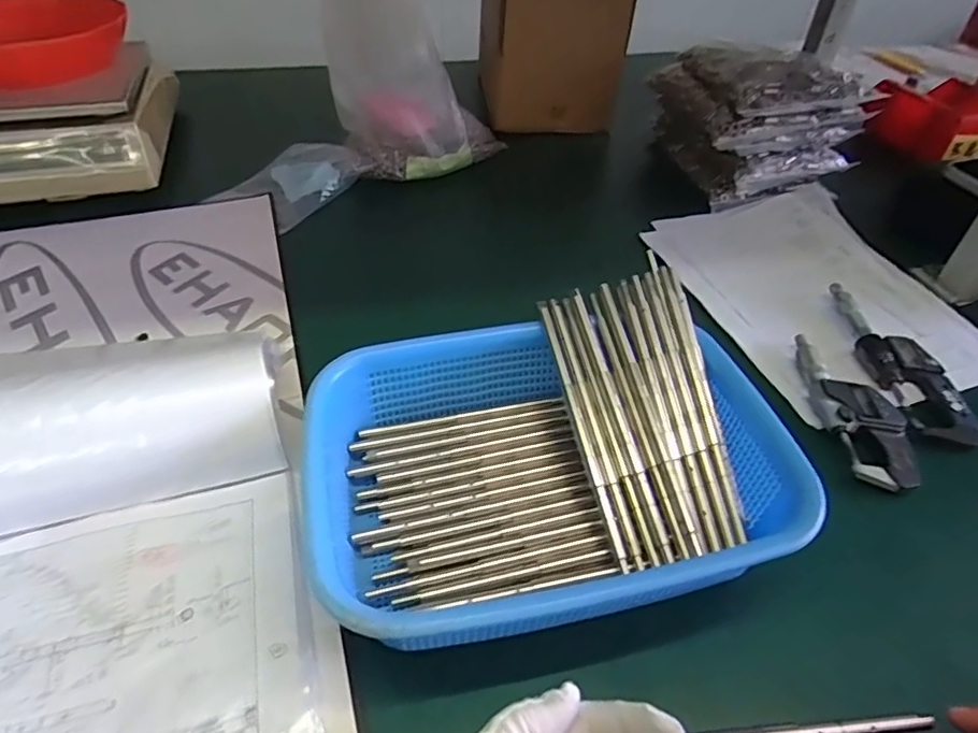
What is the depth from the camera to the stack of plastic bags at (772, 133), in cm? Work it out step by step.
Edge pixels: (654, 123), (865, 123)
Actual span across the view ≈ 25.9 cm
Apparent span = 865 - 654 = 211 px
Focal length ≈ 600 px
Distance = focal length · actual span / apparent span = 600 · 25.9 / 211 = 73.6 cm
